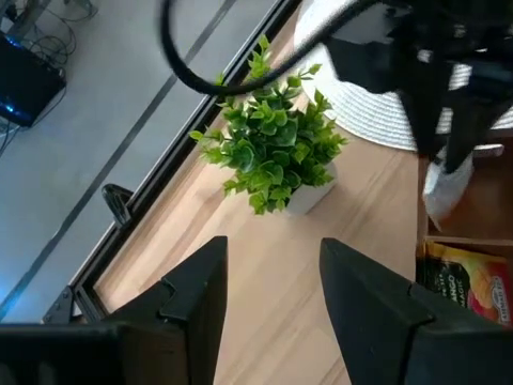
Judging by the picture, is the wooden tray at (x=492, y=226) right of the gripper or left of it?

Right.

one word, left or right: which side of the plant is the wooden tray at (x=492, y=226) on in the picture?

Right.

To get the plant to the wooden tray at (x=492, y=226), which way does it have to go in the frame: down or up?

Down.

